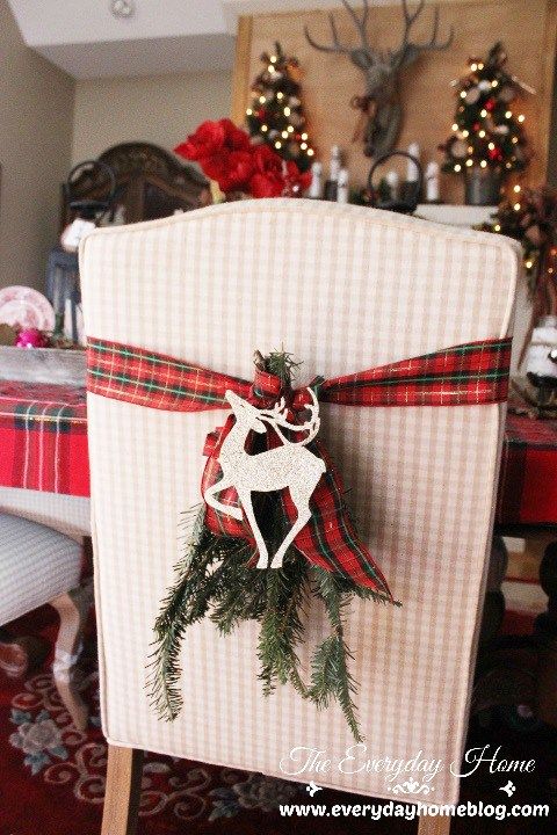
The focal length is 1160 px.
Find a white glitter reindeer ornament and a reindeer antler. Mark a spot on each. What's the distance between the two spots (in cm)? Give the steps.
White glitter reindeer ornament: pixel (268, 467), depth ≈ 124.4 cm
Reindeer antler: pixel (284, 423), depth ≈ 124.6 cm
Offset across the image ≈ 5.0 cm
Depth offset = 124.6 - 124.4 = 0.2 cm
Distance = √(offset across the image² + depth offset²) = √(5.0² + 0.2²) = 5.0 cm
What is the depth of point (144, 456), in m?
1.40
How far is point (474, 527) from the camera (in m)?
1.34
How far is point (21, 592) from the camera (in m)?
1.81
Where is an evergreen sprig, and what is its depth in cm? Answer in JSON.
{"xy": [259, 601], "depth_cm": 135.1}
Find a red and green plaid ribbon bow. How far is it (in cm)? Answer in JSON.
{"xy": [265, 391], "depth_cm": 125.5}
